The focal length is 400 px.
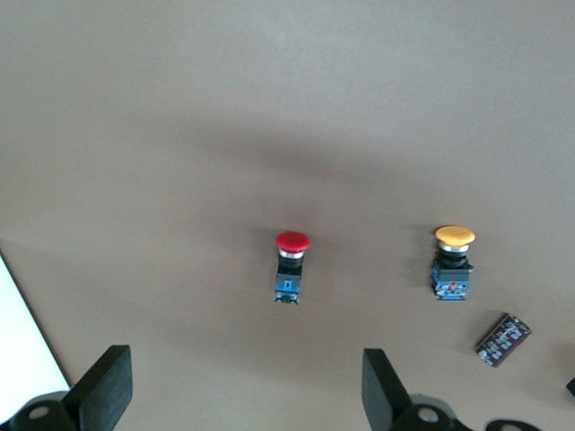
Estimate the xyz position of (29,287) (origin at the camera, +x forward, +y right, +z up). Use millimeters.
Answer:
(513, -345, -97)

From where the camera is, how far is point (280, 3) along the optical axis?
0.390 metres

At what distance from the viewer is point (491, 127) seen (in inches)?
16.34

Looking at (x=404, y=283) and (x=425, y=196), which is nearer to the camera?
(x=425, y=196)

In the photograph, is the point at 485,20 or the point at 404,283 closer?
the point at 485,20

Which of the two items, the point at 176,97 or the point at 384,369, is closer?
the point at 384,369

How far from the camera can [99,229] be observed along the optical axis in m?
0.480

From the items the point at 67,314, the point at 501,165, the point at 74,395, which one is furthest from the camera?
the point at 67,314

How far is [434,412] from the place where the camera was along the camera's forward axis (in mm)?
105

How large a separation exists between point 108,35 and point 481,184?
43.2cm

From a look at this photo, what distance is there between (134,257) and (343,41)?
1.147 feet

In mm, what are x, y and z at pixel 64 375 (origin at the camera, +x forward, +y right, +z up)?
(553, -319, -230)

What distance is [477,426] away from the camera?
53.7cm

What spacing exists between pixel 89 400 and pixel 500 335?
0.480m

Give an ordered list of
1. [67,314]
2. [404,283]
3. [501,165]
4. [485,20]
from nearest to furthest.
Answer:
1. [485,20]
2. [501,165]
3. [404,283]
4. [67,314]

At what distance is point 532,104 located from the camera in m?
0.405

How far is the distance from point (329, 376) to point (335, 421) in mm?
77

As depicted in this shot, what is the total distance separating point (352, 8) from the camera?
0.387 m

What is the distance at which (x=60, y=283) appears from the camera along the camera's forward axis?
19.97 inches

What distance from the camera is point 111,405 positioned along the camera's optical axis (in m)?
0.131

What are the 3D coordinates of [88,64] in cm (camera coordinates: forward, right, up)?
(41.9, -21.7, 16.4)

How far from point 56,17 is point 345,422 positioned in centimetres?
61.1

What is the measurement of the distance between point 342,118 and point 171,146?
191mm
